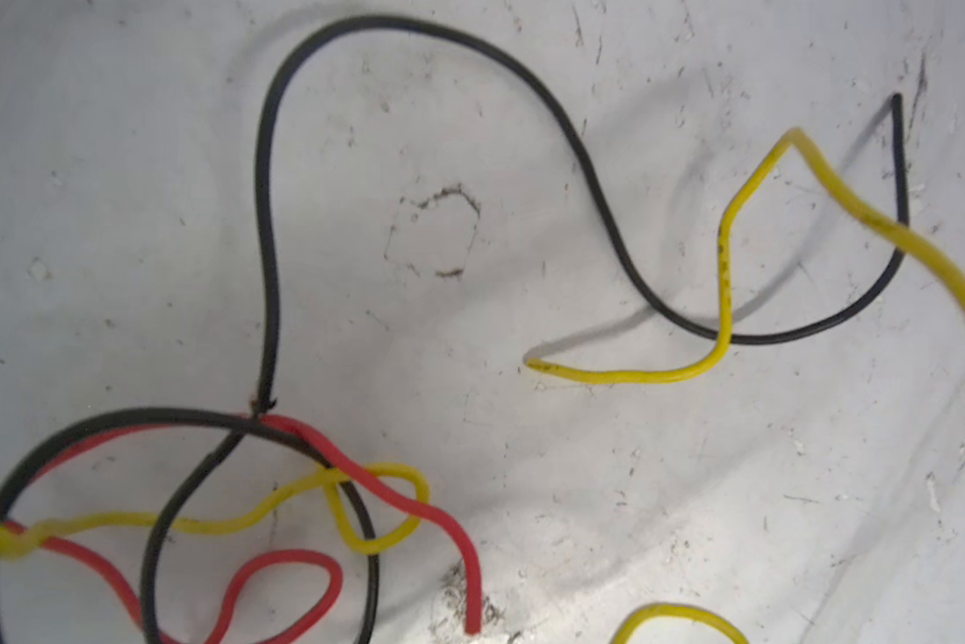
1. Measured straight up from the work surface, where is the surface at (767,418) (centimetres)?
0.0
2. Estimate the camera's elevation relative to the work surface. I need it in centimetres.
14.4
